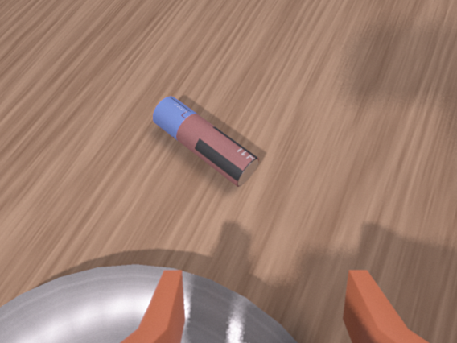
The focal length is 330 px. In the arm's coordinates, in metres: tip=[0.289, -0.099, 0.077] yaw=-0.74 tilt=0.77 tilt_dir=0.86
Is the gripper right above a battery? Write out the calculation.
Battery: pixel (205, 141)
Going straight down, the gripper lands at: (261, 300)
Offset right in the image ≈ -0.030 m
Offset up in the image ≈ 0.085 m
Image right, in the arm's axes = (cos(yaw), sin(yaw)) = (cos(-0.74), sin(-0.74)) = (0.738, -0.674)
Image up, in the arm's axes = (-sin(yaw), cos(yaw)) = (0.674, 0.738)
Move = offset right × image right + offset up × image up = -0.030 × (0.738, -0.674) + 0.085 × (0.674, 0.738) = (0.035, 0.083) m
Goal = tip + move = (0.289, -0.099) + (0.035, 0.083) = (0.324, -0.016) m
Length of the move = √(0.035² + 0.083²) = 0.090 m
Lined up (within 0.02 m)? 0.090 ≥ 0.02, so no
